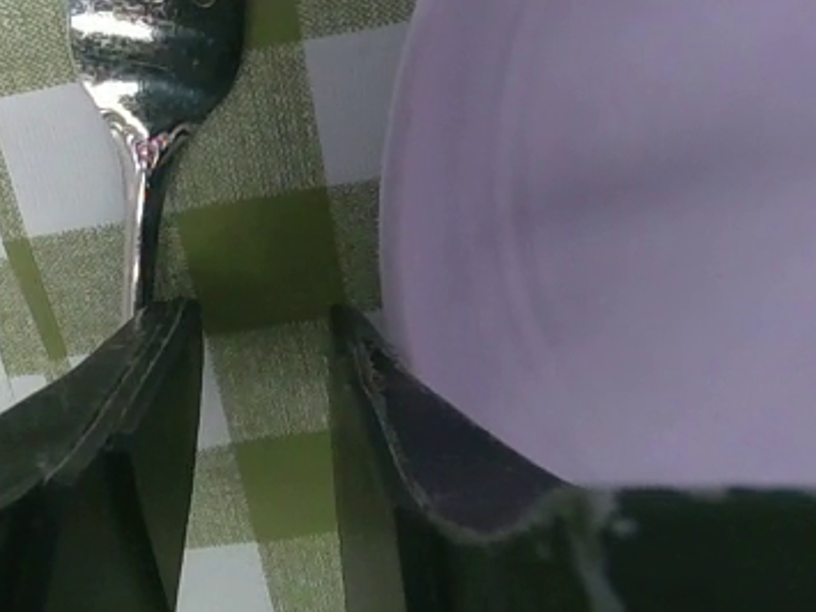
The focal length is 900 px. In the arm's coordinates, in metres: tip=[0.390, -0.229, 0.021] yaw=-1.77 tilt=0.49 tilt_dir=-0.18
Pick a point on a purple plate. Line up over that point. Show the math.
Purple plate: pixel (699, 196)
Where the gripper would land: (261, 302)
Offset right in the image ~ 0.069 m
Offset up in the image ~ 0.022 m
Image right, in the arm's axes = (cos(yaw), sin(yaw)) = (cos(-1.77), sin(-1.77)) = (-0.198, -0.980)
Image up, in the arm's axes = (-sin(yaw), cos(yaw)) = (0.980, -0.198)
Move = offset right * image right + offset up * image up = 0.069 * (-0.198, -0.980) + 0.022 * (0.980, -0.198) = (0.008, -0.072) m
Goal = tip + move = (0.390, -0.229) + (0.008, -0.072) = (0.398, -0.301) m
Distance to move = sqrt(0.008**2 + (-0.072)**2) = 0.072 m
Lined up before the move (within 0.02 m)? 0.072 >= 0.02, so no
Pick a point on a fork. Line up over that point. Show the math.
Fork: pixel (152, 42)
Where the gripper would land: (261, 302)
Offset right in the image ~ -0.015 m
Offset up in the image ~ 0.045 m
Image right, in the arm's axes = (cos(yaw), sin(yaw)) = (cos(-1.77), sin(-1.77)) = (-0.198, -0.980)
Image up, in the arm's axes = (-sin(yaw), cos(yaw)) = (0.980, -0.198)
Move = offset right * image right + offset up * image up = -0.015 * (-0.198, -0.980) + 0.045 * (0.980, -0.198) = (0.047, 0.006) m
Goal = tip + move = (0.390, -0.229) + (0.047, 0.006) = (0.437, -0.223) m
Distance to move = sqrt(0.047**2 + 0.006**2) = 0.047 m
Lined up before the move (within 0.02 m)? 0.047 >= 0.02, so no
